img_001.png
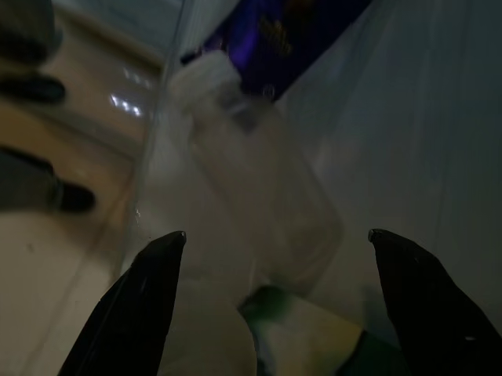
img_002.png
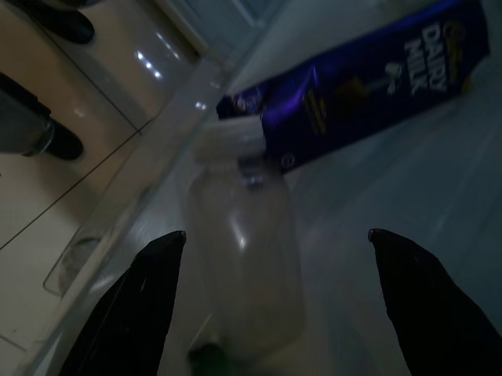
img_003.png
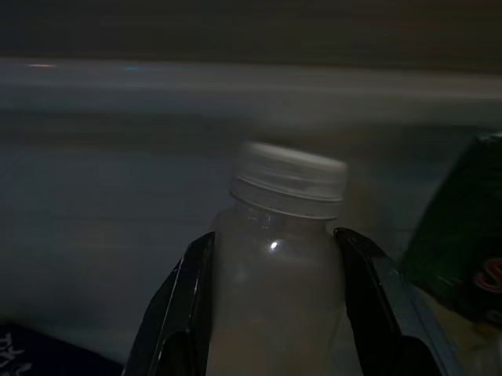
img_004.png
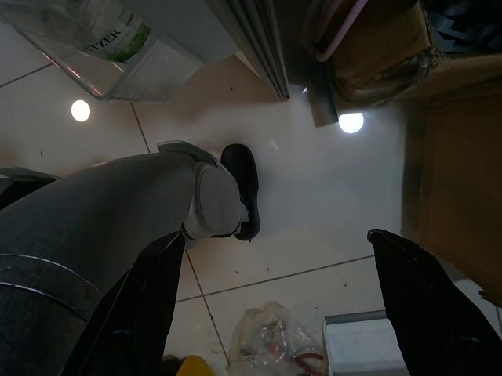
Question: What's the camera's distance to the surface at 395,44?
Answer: 29.8 centimetres.

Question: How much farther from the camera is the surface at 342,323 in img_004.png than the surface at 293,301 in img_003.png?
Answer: 55.3 centimetres.

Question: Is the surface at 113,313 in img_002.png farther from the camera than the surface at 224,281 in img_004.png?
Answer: No.

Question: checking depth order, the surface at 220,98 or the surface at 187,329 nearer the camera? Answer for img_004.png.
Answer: The surface at 220,98.

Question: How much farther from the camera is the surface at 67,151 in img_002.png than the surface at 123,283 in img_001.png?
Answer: 61.9 centimetres.

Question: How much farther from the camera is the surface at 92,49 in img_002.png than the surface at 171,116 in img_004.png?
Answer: 11.7 centimetres.

